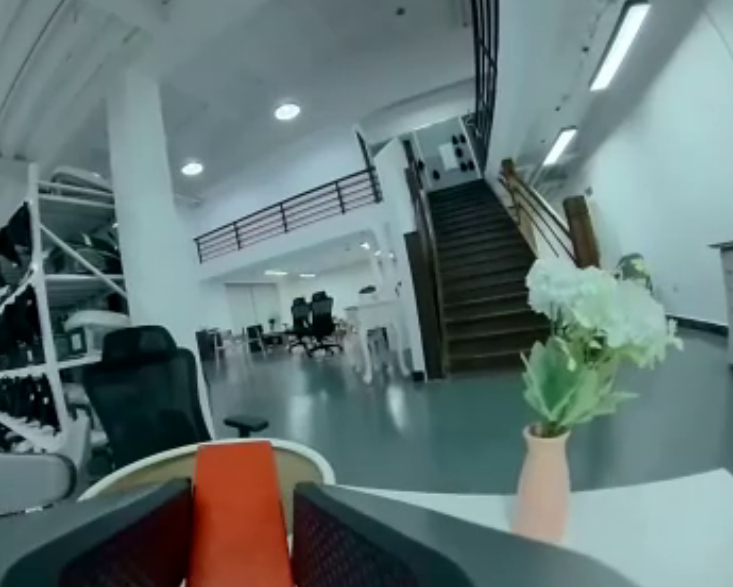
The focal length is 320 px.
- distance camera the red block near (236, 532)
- 8.2 centimeters.
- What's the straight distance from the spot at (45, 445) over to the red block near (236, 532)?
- Roughly 167.4 centimeters.
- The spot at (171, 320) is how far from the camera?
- I'd estimate 133.4 centimeters.
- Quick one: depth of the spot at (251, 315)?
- About 550.7 centimeters.
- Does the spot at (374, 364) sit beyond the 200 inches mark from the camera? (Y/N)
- N
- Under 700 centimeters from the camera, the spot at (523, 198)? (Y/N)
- Y
